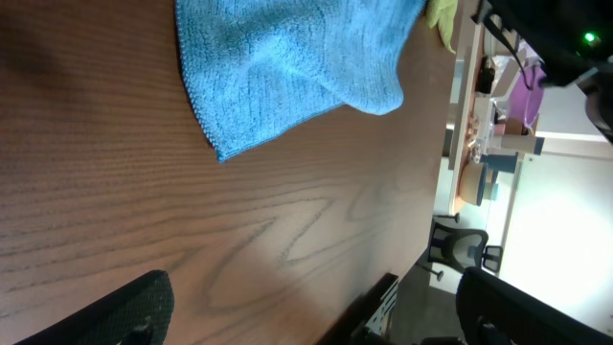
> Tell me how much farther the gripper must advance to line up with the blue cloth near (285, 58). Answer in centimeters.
19.5 centimeters.
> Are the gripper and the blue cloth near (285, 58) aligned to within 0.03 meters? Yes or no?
No.
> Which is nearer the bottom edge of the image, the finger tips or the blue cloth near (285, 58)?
The finger tips.
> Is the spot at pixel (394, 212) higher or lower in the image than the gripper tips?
Higher.
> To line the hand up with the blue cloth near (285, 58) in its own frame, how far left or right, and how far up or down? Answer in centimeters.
1.8 centimeters left, 4.5 centimeters up.
